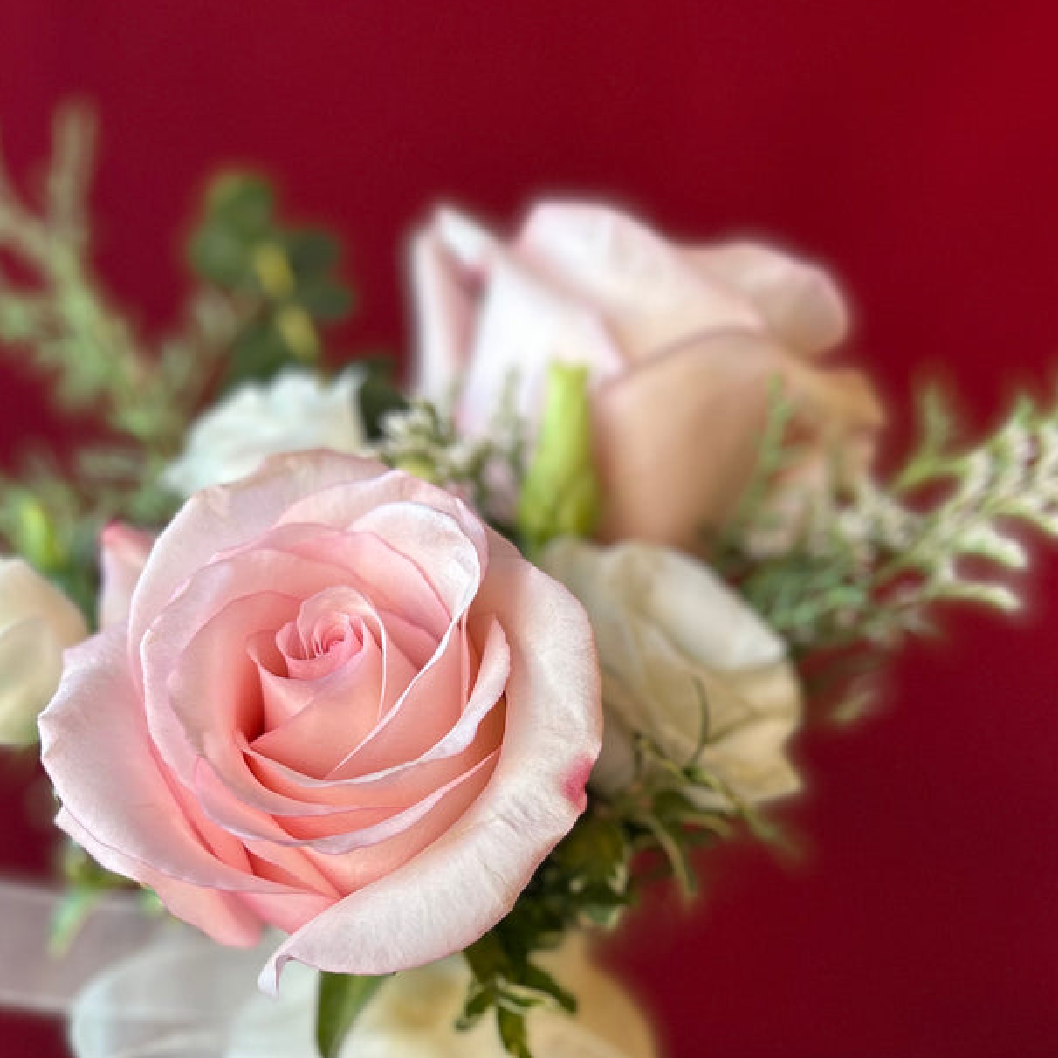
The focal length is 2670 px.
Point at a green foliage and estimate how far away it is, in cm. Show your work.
Pixel: (95, 339)
Endpoints: (41, 570), (88, 109)
Size in the image = √((88 - 41)² + (570 - 109)²) = 463 px
Physical size ≈ 9.1 cm
Distance = focal length × physical size / size in the image = 2670 × 9.1 / 463 = 52.5 cm
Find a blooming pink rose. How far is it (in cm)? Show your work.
Pixel: (330, 718)
Endpoints: (46, 735), (597, 697)
Size in the image = √((597 - 46)² + (735 - 697)²) = 552 px
Physical size ≈ 7.7 cm
Distance = focal length × physical size / size in the image = 2670 × 7.7 / 552 = 37.2 cm
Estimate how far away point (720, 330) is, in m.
0.425
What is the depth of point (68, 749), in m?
0.369
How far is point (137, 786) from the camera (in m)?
0.373
